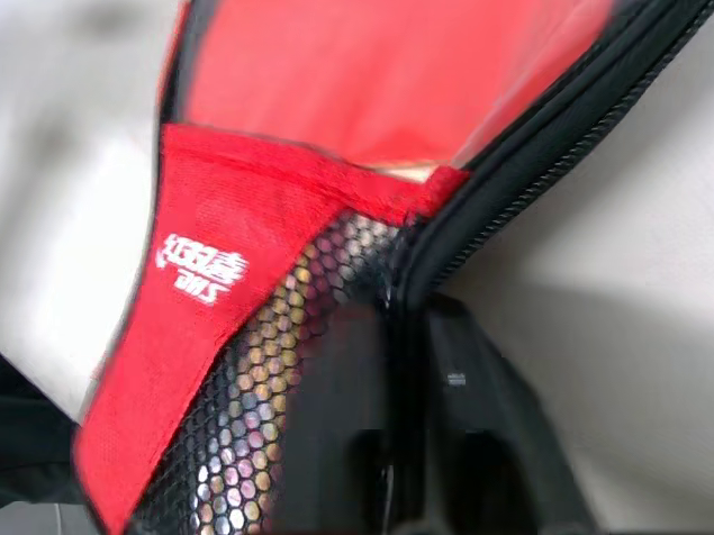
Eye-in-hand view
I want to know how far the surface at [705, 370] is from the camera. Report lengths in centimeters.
It's 8.8 centimeters away.
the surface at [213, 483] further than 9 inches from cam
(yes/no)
no
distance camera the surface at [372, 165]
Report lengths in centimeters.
About 10.5 centimeters.
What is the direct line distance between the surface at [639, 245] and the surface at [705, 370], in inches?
~1.1 inches
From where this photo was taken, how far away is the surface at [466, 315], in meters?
About 0.078 meters.
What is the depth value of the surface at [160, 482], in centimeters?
10.9 centimeters from the camera.
